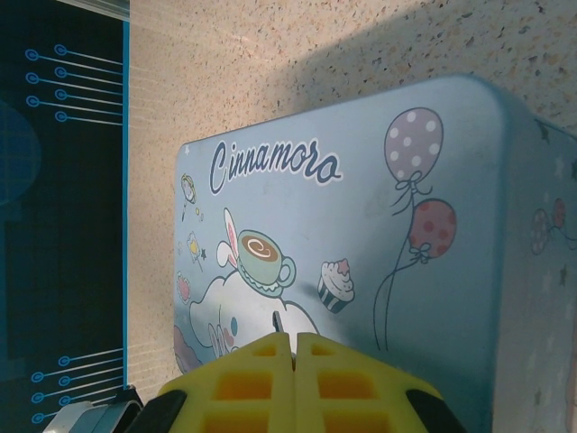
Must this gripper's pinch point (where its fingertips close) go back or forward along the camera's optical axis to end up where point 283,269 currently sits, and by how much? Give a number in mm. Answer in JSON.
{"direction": "forward", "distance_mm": 23}

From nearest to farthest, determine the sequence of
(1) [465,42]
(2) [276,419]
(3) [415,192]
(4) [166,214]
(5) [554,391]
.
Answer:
(2) [276,419] → (3) [415,192] → (5) [554,391] → (1) [465,42] → (4) [166,214]

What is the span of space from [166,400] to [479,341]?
59mm

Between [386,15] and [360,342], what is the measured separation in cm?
16.2

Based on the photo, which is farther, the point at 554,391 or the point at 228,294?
the point at 228,294

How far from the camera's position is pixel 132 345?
23.11 inches

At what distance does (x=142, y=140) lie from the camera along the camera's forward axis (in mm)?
520

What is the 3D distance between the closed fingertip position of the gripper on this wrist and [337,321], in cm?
1.4

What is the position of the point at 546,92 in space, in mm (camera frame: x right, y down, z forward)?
(91, -45, 123)

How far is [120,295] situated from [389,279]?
2.277 ft

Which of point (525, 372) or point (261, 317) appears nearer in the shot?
point (525, 372)

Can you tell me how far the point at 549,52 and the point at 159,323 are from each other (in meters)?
0.477

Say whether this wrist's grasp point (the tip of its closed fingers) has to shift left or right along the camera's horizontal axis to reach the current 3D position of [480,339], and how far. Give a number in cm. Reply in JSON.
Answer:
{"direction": "right", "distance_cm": 3.6}

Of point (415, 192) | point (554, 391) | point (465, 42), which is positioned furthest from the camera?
point (465, 42)

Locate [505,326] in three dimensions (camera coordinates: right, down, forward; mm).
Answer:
(42, 21, 69)

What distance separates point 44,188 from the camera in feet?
1.923

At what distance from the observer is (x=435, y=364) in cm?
7.5

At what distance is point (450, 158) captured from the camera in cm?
7.2

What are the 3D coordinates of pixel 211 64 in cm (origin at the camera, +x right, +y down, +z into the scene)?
(-7.5, -14.8, 33.4)

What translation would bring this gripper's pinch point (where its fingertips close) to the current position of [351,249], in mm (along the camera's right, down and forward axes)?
(15, -27, 0)

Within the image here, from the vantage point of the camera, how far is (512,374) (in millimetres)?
74

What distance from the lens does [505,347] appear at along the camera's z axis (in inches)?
2.73

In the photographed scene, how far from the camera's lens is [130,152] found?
0.578m

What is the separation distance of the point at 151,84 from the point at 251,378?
0.503 m

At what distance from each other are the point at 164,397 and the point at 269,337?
30 mm

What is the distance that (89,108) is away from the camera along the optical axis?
0.618 meters

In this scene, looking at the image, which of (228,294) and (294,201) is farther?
(228,294)
